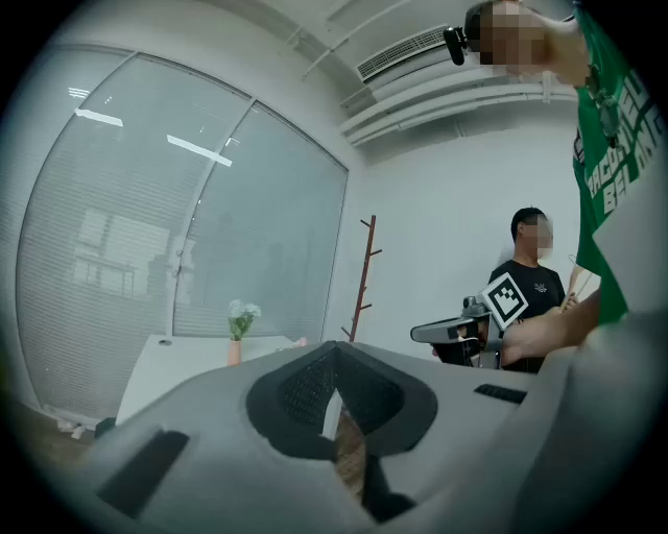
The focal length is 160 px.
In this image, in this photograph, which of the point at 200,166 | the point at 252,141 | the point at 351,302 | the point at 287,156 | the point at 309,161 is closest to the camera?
the point at 200,166

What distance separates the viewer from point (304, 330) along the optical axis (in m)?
1.174

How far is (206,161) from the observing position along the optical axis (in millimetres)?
651

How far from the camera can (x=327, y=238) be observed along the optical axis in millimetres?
1352

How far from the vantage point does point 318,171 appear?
1.271m

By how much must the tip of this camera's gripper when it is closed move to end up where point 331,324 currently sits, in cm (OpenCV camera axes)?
(-3.4, 48.1, 122.4)

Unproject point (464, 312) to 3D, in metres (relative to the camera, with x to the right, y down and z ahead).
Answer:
(0.251, 0.092, 0.245)

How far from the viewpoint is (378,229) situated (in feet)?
4.729

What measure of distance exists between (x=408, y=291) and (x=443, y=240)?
0.475m

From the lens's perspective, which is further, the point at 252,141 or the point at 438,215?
the point at 438,215

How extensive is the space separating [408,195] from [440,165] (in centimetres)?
44.9

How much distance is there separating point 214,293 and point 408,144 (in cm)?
227.6

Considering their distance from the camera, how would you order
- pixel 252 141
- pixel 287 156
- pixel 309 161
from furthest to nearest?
1. pixel 309 161
2. pixel 287 156
3. pixel 252 141

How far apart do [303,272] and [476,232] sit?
4.349ft

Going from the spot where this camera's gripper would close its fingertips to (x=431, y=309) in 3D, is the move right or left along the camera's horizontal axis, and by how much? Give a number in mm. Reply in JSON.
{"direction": "right", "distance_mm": 683}

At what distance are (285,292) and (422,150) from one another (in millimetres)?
1912

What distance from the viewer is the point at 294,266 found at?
3.681 feet

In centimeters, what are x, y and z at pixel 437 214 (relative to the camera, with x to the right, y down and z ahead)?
(84.1, -40.9, 111.7)

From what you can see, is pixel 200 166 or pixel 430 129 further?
pixel 430 129

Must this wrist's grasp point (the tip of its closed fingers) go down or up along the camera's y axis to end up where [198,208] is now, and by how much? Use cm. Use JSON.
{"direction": "up", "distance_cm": 35.7}

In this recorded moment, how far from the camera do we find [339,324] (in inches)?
54.66

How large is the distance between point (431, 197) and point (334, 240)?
94.5 centimetres

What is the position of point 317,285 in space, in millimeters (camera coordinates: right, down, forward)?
(-136, 172, 1281)

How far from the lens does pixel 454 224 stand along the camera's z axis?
40.02 inches

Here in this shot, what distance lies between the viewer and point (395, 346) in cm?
107.3

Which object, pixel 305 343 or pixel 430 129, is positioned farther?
pixel 430 129

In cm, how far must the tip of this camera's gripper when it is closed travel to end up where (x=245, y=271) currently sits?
93.4
